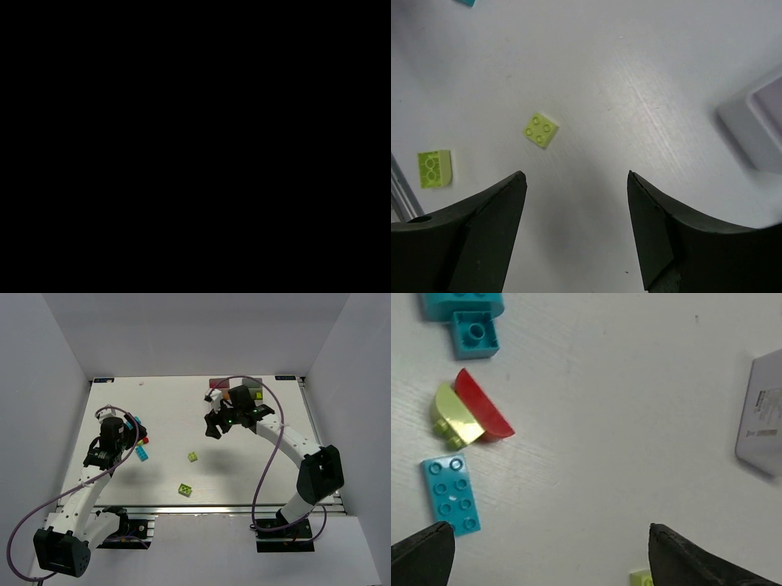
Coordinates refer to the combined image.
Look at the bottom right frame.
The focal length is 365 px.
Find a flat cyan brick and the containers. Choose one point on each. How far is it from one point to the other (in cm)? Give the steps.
Flat cyan brick: pixel (451, 494), depth: about 28.4 cm
Containers: pixel (769, 417), depth: about 43.2 cm
Gap across the image: about 34.6 cm
Depth gap = 43.2 - 28.4 = 14.8 cm
Total distance = sqrt(gap across the image^2 + depth gap^2) = sqrt(34.6^2 + 14.8^2) = 37.6 cm
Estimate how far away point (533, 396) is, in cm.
33.7
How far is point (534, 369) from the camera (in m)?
0.338
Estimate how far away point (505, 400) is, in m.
0.325
